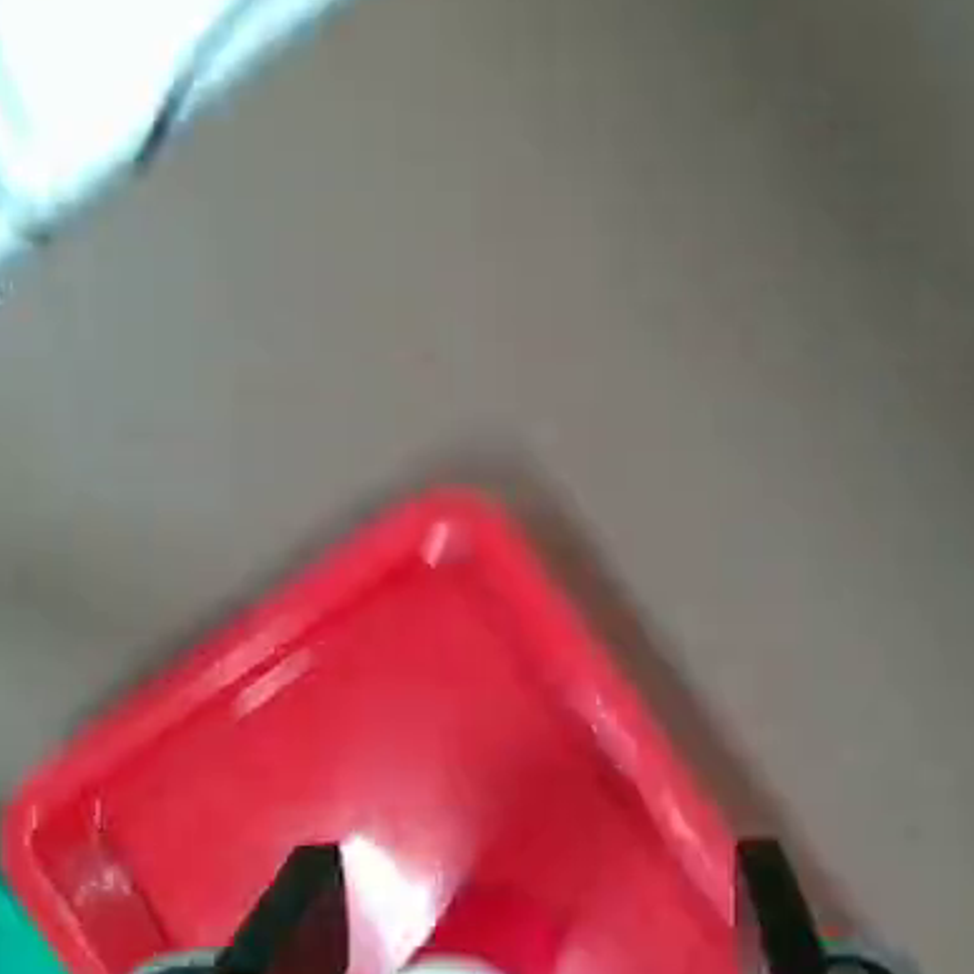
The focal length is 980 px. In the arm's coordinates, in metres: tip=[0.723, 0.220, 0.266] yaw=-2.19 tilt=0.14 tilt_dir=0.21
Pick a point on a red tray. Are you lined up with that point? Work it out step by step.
Red tray: at (421, 710)
Spot straight below the gripper: (642, 643)
Gap right in the picture ≈ -0.095 m
Gap up in the picture ≈ -0.029 m
Picture right, in the arm's axes = (cos(yaw), sin(yaw)) = (cos(-2.19), sin(-2.19)) = (-0.580, -0.814)
Picture up, in the arm's axes = (-sin(yaw), cos(yaw)) = (0.814, -0.580)
Move = gap right · picture right + gap up · picture up = -0.095 · (-0.580, -0.814) + (-0.029) · (0.814, -0.580) = (0.031, 0.094) m
New position = tip + move = (0.723, 0.220) + (0.031, 0.094) = (0.754, 0.314) m
Distance to move = √(0.031² + 0.094²) = 0.099 m
Lined up (within 0.02 m)? 0.099 ≥ 0.02, so no
